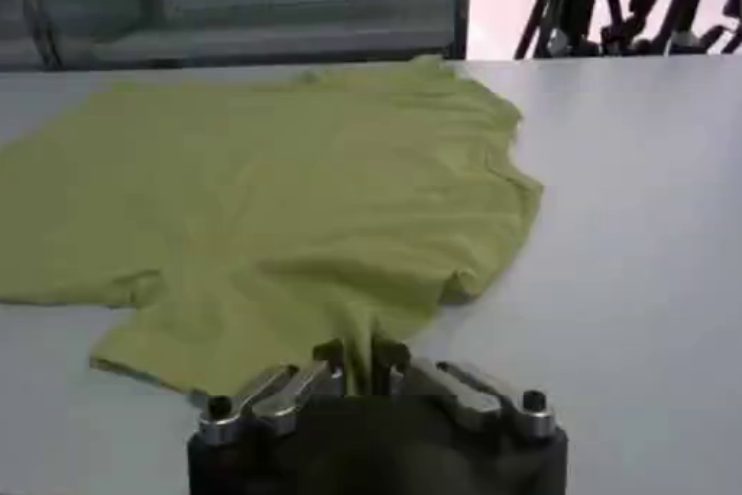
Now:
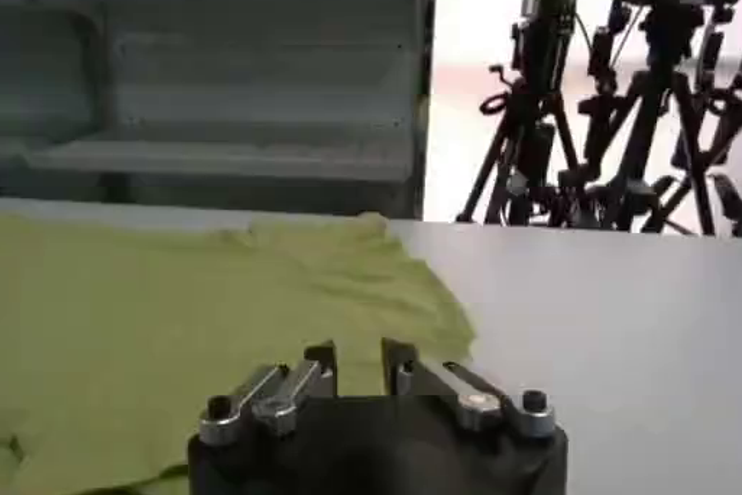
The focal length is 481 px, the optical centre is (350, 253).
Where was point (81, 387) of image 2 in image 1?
[232, 165]
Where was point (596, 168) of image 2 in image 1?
[642, 21]
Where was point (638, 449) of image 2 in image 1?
[639, 172]
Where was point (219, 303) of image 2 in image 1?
[313, 118]
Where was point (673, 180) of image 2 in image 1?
[724, 29]
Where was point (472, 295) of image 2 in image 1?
[516, 102]
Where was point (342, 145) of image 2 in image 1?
[384, 18]
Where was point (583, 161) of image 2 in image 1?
[628, 14]
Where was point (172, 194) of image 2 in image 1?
hidden
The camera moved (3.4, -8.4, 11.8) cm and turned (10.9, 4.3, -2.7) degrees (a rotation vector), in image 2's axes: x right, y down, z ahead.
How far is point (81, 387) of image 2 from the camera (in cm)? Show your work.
Same point in image 1: (232, 165)
Lens distortion: small
Without the rotation = (232, 165) rotated by (-10.9, -4.3, 2.7) degrees = (197, 250)
Parallax in y = 250 − 387 = -137 px
Pixels from centre = 250 − 253 = -3 px
Depth = (focal length × move down − pixels from centre × move ahead) / parallax = (481 × (-8.4) − (-3) × 11.8) / (-137) = (-4040.4 − (-35.4)) / (-137) = -4005 / (-137) = 29.2 cm
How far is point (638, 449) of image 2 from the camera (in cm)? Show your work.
Same point in image 1: (639, 172)
Lens distortion: small
Without the rotation = (639, 172) rotated by (-10.9, -4.3, 2.7) degrees = (590, 278)
Parallax in y = 278 − 449 = -171 px
Pixels from centre = 278 − 253 = 25 px
Depth = (focal length × move down − pixels from centre × move ahead) / parallax = (481 × (-8.4) − 25 × 11.8) / (-171) = (-4040.4 − 295) / (-171) = -4335.4 / (-171) = 25.4 cm
